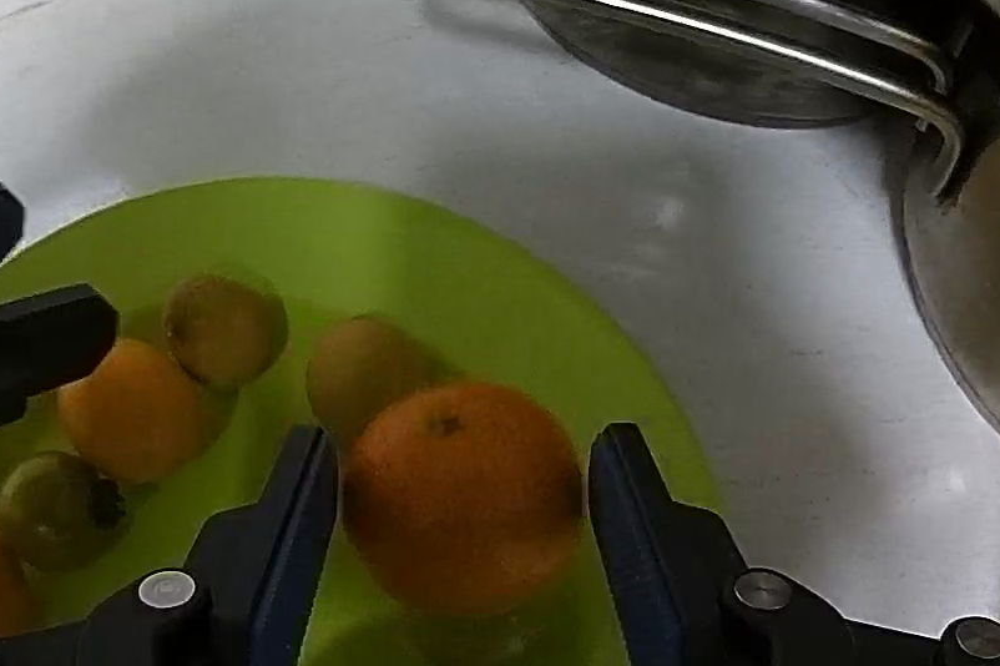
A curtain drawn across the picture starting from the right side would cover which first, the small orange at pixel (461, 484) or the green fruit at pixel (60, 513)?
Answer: The small orange.
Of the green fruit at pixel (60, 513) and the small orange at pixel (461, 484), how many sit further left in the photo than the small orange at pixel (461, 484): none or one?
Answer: One.
